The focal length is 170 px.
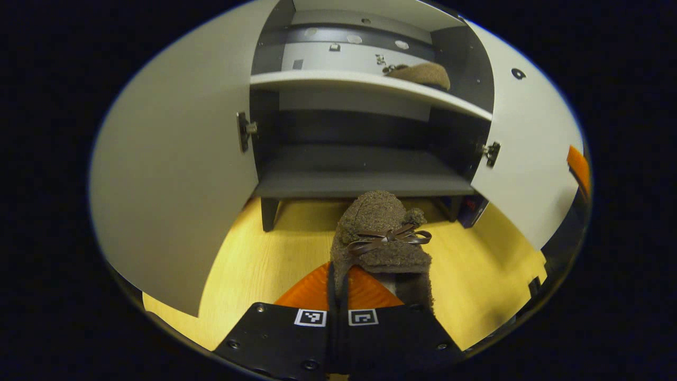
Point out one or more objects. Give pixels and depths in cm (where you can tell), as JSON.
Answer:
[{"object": "brown fuzzy shoe", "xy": [382, 238]}, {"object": "pale wooden floor", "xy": [254, 264], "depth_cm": 30.2}, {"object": "open shoe cabinet", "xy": [365, 182], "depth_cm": 34.3}]

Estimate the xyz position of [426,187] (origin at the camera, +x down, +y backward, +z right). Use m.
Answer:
(-0.016, -0.341, 0.197)

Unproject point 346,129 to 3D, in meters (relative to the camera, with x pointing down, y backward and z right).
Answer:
(-0.221, -0.483, 0.025)

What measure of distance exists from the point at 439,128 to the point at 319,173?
1.353 feet

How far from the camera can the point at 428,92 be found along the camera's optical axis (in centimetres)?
19.1

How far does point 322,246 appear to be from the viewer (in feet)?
1.186

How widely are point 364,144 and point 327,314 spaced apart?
526mm

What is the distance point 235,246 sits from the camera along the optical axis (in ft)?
1.092

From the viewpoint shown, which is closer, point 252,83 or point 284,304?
point 284,304

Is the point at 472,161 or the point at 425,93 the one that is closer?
the point at 425,93

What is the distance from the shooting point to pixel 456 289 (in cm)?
26.1

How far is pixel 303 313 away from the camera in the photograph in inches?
2.37

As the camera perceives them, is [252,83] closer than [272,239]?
Yes

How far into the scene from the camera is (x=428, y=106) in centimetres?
43.0

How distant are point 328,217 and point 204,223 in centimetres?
32.8

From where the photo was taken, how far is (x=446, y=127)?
0.395 m

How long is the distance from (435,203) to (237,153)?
58.4 cm

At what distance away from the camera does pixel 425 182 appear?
35.8 centimetres
